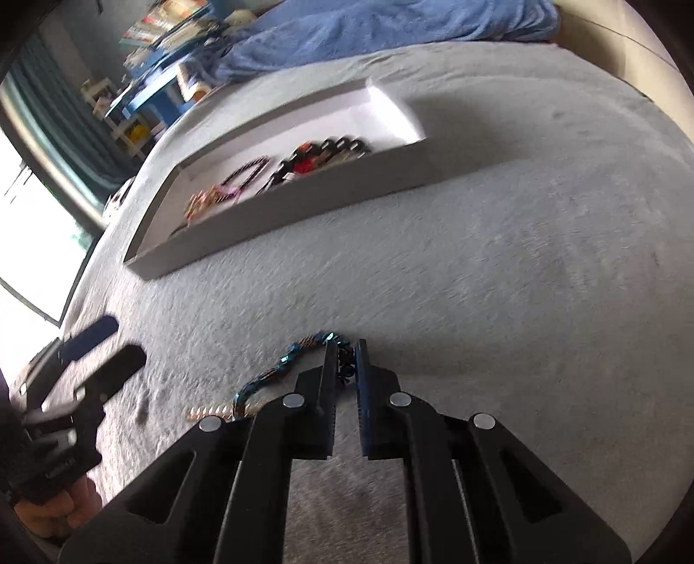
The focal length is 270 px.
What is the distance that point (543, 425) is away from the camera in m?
0.08

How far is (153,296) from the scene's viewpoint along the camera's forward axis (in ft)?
0.71

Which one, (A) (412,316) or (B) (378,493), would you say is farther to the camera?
(A) (412,316)

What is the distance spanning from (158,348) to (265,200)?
0.15 metres

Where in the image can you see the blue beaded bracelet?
(277,373)

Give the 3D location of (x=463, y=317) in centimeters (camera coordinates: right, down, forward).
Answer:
(5.9, 1.6, 12.2)

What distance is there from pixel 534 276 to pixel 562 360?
0.05 metres

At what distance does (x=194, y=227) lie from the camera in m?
0.18

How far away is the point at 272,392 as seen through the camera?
13.2 cm

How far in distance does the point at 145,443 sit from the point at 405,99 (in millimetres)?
445

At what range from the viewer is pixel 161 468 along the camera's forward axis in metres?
0.04

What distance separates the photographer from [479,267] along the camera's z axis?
13.3 cm

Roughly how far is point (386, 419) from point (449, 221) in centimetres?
12.7

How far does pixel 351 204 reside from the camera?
18.6cm

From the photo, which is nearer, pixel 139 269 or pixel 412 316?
pixel 412 316

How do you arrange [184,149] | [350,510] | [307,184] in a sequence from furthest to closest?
[184,149], [307,184], [350,510]

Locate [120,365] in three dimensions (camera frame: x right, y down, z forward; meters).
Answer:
(-0.125, 0.045, 0.106)

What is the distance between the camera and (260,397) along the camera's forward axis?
0.433 ft
